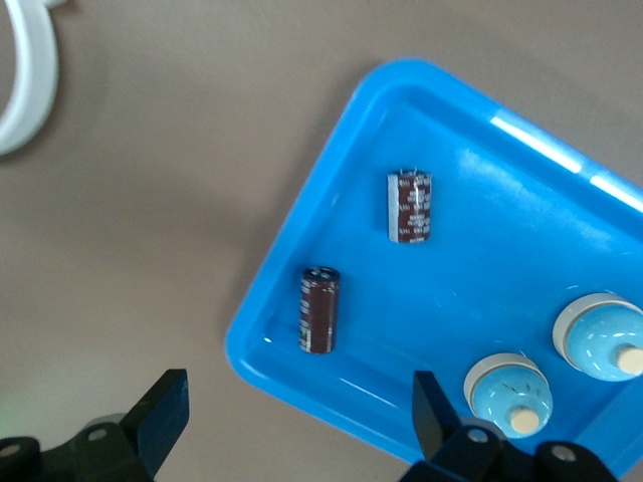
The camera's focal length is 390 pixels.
For this image, determine the depth of the dark brown capacitor at column 319, row 281. In inches, please. A rough figure will do.
11
What's the actual width across the dark brown capacitor at column 319, row 281? In inches, please. A rough figure will do.
1
